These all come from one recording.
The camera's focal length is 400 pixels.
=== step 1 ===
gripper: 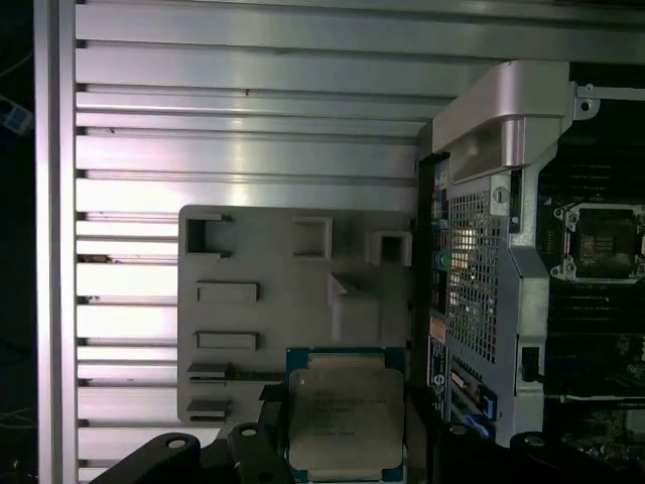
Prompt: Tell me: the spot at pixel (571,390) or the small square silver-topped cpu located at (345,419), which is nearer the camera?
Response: the small square silver-topped cpu located at (345,419)

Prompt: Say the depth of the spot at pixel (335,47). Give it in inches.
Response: roughly 14.7 inches

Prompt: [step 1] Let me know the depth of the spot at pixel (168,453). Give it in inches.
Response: roughly 3.7 inches

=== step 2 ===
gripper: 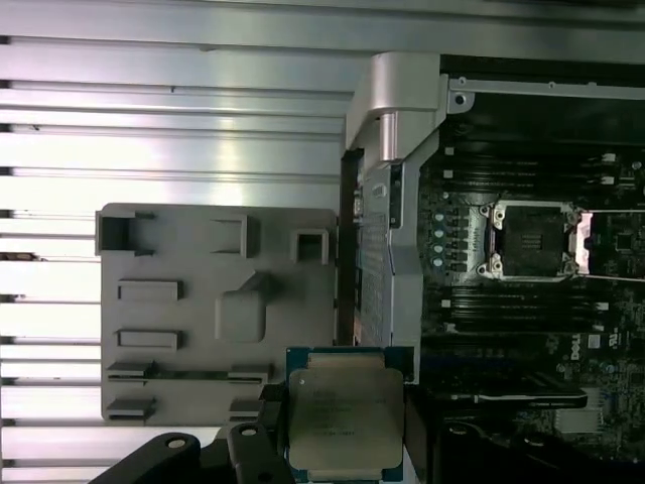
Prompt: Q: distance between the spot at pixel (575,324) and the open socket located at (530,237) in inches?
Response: roughly 3.8 inches

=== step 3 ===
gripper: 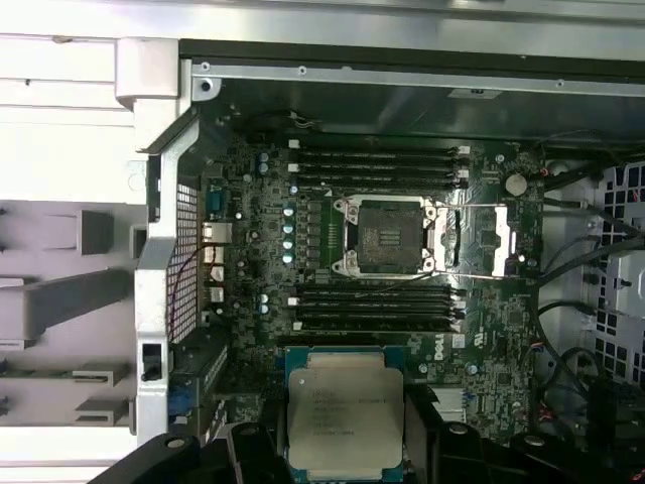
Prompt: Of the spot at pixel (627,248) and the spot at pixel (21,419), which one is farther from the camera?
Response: the spot at pixel (21,419)

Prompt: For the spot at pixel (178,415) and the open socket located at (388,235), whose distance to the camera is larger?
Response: the open socket located at (388,235)

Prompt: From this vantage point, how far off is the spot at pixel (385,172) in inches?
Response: roughly 14.2 inches

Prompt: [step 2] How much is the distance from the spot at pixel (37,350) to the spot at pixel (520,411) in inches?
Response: roughly 18.4 inches

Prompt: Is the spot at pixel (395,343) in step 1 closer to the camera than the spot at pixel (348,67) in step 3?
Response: no

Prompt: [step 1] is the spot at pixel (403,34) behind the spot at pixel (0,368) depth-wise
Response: no

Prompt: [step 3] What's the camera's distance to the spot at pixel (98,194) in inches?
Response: roughly 14.5 inches

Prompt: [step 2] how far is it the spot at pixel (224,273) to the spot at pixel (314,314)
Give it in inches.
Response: roughly 3.7 inches

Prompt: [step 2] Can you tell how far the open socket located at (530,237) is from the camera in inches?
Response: roughly 14.7 inches

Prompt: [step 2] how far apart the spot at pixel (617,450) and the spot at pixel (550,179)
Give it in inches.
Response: roughly 10.9 inches

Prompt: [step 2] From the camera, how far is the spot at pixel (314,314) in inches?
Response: roughly 15.0 inches

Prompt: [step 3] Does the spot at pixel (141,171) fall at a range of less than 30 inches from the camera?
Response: yes

